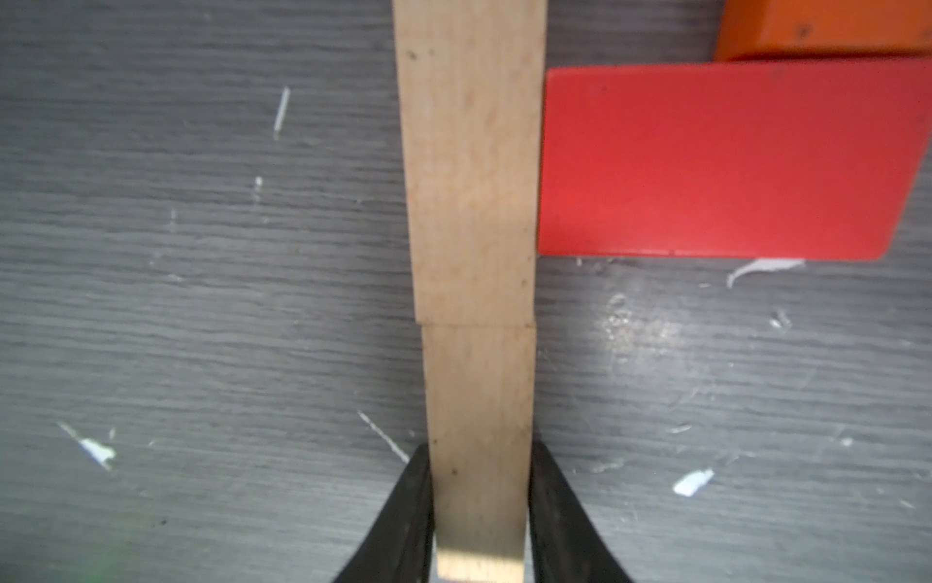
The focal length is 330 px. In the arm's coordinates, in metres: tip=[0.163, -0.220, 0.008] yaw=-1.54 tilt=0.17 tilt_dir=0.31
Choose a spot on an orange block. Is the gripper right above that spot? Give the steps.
Orange block: pixel (768, 29)
Going straight down, the gripper lands at: (475, 464)
Error right in the image ≈ 0.047 m
Error up in the image ≈ 0.097 m
Image right, in the arm's axes = (cos(yaw), sin(yaw)) = (cos(-1.54), sin(-1.54)) = (0.031, -1.000)
Image up, in the arm's axes = (-sin(yaw), cos(yaw)) = (1.000, 0.031)
Move = error right × image right + error up × image up = 0.047 × (0.031, -1.000) + 0.097 × (1.000, 0.031) = (0.098, -0.044) m
New position = tip + move = (0.163, -0.220) + (0.098, -0.044) = (0.261, -0.264) m
Distance to move = √(0.098² + (-0.044)²) = 0.107 m
Lined up (within 0.02 m)? 0.107 ≥ 0.02, so no
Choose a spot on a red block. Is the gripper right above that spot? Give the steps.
Red block: pixel (723, 159)
Going straight down, the gripper lands at: (475, 464)
Error right in the image ≈ 0.043 m
Error up in the image ≈ 0.079 m
Image right, in the arm's axes = (cos(yaw), sin(yaw)) = (cos(-1.54), sin(-1.54)) = (0.031, -1.000)
Image up, in the arm's axes = (-sin(yaw), cos(yaw)) = (1.000, 0.031)
Move = error right × image right + error up × image up = 0.043 × (0.031, -1.000) + 0.079 × (1.000, 0.031) = (0.080, -0.041) m
New position = tip + move = (0.163, -0.220) + (0.080, -0.041) = (0.243, -0.261) m
Distance to move = √(0.080² + (-0.041)²) = 0.090 m
Lined up (within 0.02 m)? 0.090 ≥ 0.02, so no
